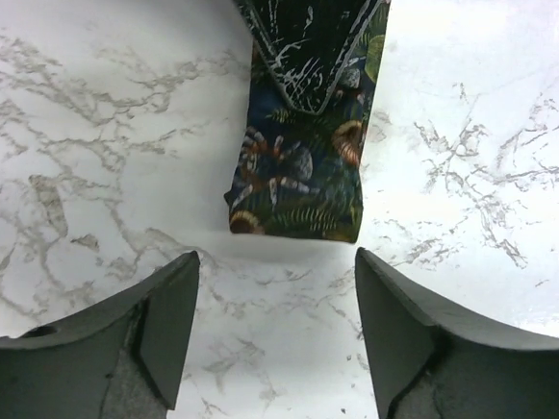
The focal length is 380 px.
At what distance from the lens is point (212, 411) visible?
0.183 m

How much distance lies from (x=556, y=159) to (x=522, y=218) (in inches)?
1.13

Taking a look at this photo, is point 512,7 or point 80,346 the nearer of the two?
point 80,346

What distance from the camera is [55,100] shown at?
0.143 metres

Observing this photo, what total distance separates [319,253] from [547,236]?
10.6 cm

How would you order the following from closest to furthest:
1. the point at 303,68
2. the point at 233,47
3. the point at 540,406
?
the point at 540,406 → the point at 303,68 → the point at 233,47

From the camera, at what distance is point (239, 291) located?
0.168m

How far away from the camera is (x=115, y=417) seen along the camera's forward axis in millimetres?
74

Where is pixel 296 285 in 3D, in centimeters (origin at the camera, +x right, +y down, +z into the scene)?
(0.8, 3.4, 16.9)

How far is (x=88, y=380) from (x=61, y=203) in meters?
0.111

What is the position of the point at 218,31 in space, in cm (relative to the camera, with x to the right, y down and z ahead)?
(-2.3, -6.6, 14.1)

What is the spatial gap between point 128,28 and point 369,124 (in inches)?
3.89

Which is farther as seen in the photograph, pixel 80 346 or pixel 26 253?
pixel 26 253

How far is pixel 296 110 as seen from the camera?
0.465 ft

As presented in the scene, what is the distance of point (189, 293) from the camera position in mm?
132

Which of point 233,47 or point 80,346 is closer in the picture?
point 80,346

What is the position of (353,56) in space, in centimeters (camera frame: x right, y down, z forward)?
(2.7, -5.7, 14.0)

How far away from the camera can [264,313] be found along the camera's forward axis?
0.562 ft

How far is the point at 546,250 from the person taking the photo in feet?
0.567

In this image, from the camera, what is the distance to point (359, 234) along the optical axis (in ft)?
0.514

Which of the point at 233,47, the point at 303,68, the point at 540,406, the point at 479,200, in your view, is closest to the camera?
the point at 540,406

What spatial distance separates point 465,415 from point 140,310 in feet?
0.231

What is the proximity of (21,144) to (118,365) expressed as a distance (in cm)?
11.4
